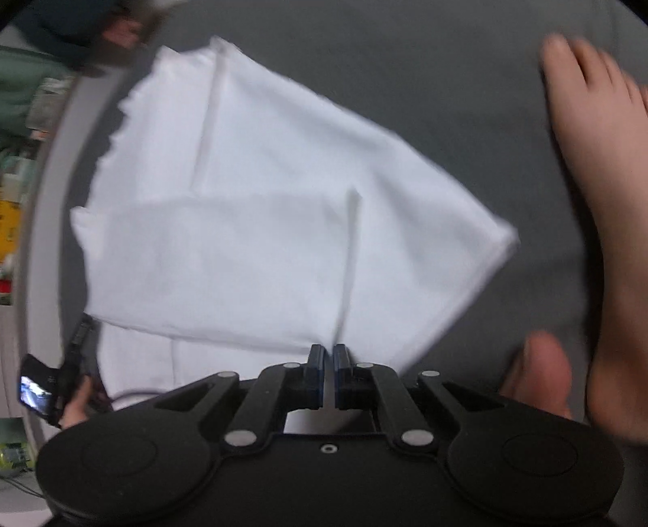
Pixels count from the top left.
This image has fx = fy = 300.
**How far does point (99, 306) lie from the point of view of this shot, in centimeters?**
Somewhere near 33.5 centimeters.

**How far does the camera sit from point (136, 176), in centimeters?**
About 29.8 centimeters.

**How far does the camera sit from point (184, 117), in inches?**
Roughly 9.9 inches from the viewpoint.

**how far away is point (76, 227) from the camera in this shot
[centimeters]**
Its depth is about 41.9 centimeters.

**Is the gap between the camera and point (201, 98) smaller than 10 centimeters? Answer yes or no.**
No.

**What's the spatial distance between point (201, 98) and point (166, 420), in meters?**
Best guess: 0.295 meters.

